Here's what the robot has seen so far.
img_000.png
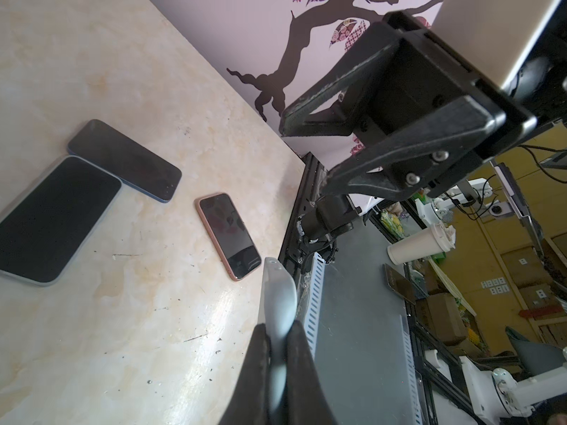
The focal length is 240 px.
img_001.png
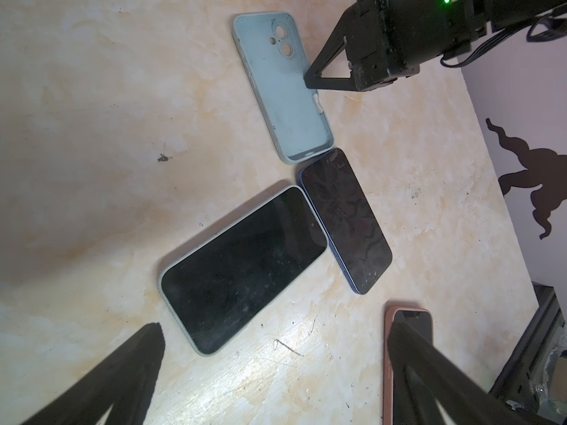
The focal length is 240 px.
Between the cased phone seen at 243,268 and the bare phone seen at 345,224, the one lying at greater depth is the bare phone.
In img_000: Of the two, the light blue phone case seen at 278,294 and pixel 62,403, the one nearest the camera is the light blue phone case seen at 278,294.
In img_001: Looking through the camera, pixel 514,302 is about 17.8 inches away.
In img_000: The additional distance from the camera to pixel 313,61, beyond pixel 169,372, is 14.6 inches.
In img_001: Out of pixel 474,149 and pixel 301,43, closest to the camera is pixel 301,43.
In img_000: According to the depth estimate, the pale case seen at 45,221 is 10.2 inches from the camera.
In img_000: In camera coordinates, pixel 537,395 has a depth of 28.8 inches.
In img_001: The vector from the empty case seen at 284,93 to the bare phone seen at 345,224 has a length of 6.0 inches.
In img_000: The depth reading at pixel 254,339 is 3.3 inches.
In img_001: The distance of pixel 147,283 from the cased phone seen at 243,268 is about 2.9 inches.
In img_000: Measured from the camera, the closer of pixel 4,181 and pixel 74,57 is pixel 4,181.
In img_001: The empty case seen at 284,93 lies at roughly 10.1 inches from the camera.
